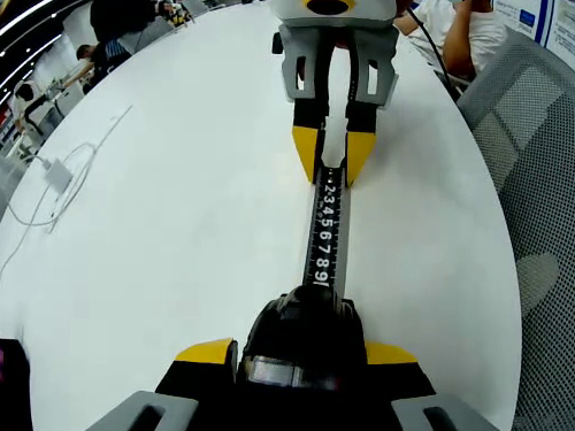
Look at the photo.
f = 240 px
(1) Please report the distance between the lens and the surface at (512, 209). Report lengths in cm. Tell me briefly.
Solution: 16.6 cm or so.
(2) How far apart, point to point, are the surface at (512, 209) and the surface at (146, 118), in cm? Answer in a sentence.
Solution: It's about 52.5 cm.
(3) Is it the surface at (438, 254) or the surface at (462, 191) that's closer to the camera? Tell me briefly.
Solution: Looks like the surface at (438, 254).
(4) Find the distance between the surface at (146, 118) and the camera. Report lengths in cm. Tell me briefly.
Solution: 34.5 cm, roughly.
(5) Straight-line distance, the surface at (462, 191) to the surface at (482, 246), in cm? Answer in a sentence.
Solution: The distance is about 5.7 cm.
